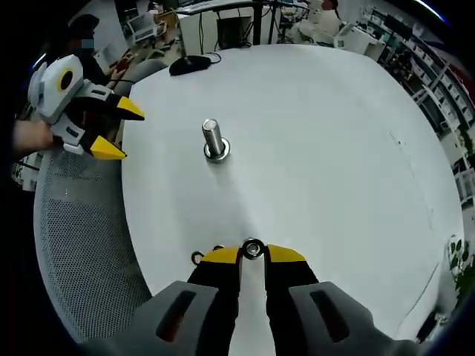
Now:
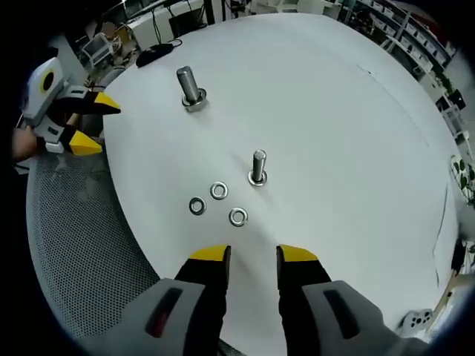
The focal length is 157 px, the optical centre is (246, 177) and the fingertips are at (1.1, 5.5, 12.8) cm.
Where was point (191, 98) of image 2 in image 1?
[214, 150]
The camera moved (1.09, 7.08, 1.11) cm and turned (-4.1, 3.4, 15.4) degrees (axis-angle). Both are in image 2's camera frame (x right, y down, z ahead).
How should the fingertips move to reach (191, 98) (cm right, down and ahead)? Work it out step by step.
Match in image 1: (214, 150)
Lens distortion: too large to triangulate
Estimated depth ≈ 18.1 cm
Right of the camera ≈ -7.4 cm
Down from the camera ≈ -10.6 cm
Offset = (right, down, depth) - fingertips = (-7.4, -10.6, 18.1) - (1.1, 5.5, 12.8) = (-8.5, -16.1, 5.3) cm
If I closed now, would that point be between the fingertips? no
